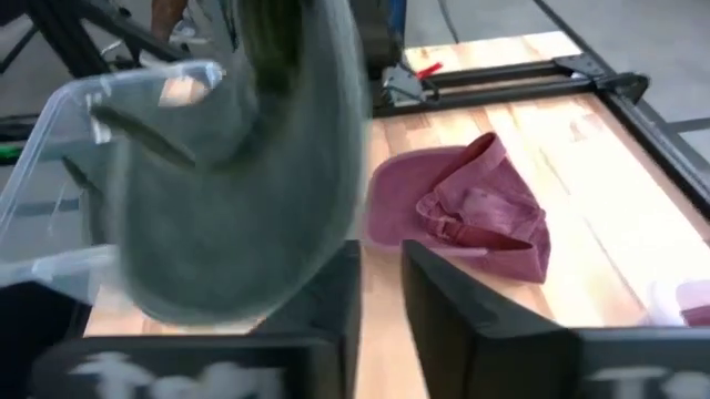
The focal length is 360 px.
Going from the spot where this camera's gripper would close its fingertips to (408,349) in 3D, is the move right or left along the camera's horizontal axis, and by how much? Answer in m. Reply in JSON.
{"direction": "right", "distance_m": 0.046}

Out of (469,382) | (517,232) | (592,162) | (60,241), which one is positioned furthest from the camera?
(592,162)

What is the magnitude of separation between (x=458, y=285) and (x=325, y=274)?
0.028m

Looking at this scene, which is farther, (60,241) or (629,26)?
(629,26)

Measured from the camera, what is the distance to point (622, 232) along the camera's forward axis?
42.2 centimetres

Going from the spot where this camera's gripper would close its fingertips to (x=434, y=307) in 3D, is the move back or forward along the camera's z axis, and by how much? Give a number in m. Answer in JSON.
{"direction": "back", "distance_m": 0.031}

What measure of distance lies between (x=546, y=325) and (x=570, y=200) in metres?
0.465

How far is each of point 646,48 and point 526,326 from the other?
2.754 metres

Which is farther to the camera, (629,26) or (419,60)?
(629,26)

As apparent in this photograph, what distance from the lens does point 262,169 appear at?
153mm

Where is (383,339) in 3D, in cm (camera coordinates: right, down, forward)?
(3.2, 14.3, 36.3)

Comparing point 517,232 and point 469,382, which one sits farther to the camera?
point 517,232

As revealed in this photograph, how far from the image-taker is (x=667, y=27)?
218.0 centimetres

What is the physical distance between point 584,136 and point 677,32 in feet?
8.029

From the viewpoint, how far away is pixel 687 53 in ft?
6.584

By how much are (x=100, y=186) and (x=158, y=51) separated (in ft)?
0.567

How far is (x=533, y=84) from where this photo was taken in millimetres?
574

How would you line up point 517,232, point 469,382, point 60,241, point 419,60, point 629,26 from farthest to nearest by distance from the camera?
point 629,26
point 419,60
point 517,232
point 60,241
point 469,382

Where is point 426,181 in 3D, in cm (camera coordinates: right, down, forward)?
(9.3, -2.1, 44.8)

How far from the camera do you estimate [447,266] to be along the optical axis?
0.085 meters

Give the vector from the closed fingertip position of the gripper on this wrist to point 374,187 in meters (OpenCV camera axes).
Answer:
(0.018, -0.031, 0.348)

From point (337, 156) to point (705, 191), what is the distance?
0.541 metres

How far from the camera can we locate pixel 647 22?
222.1 centimetres

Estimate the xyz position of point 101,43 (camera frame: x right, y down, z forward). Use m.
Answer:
(-0.300, -0.185, 0.427)

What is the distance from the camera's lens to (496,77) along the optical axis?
58.8 centimetres

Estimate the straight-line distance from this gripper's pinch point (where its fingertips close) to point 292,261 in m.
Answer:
0.047

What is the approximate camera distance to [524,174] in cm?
48.4
